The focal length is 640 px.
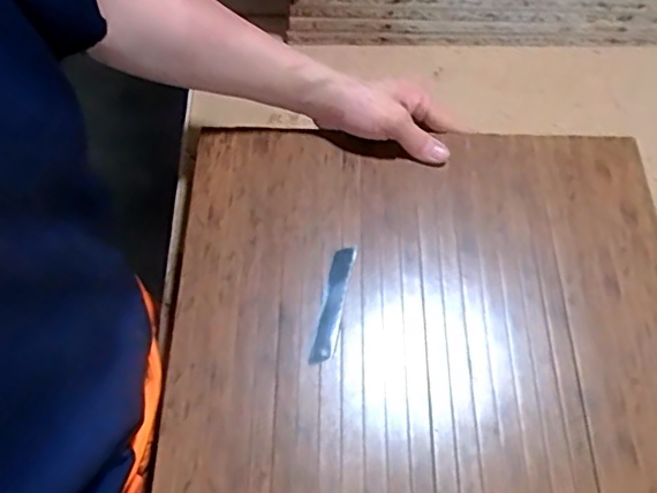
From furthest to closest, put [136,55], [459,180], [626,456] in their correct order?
[459,180], [136,55], [626,456]

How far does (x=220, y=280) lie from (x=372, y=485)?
0.187 metres

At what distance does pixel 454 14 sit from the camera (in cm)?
66.3

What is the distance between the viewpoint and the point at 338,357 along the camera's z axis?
0.473 metres

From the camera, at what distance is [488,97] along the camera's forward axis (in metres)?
0.664

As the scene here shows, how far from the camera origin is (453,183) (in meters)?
0.544

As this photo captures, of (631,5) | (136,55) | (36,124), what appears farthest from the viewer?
(631,5)

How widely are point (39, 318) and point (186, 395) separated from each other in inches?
5.12

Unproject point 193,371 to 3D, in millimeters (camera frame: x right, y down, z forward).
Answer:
(-98, 90, 465)

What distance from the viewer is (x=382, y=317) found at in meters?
0.488

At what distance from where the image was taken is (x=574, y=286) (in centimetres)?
50.3

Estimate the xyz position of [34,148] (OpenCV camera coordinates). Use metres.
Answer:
(-0.162, -0.054, 0.353)

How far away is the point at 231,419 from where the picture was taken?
0.449 m

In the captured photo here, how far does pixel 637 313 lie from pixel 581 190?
114 millimetres

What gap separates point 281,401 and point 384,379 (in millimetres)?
76

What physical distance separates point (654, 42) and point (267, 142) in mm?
446

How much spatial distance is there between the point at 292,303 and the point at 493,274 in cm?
15.9

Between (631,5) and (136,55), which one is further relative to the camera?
(631,5)

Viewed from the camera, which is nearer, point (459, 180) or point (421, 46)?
point (459, 180)

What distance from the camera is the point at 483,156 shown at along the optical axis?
22.02 inches

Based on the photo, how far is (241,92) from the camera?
52.5 cm

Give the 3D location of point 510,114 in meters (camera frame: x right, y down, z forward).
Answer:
(0.185, -0.135, 0.656)
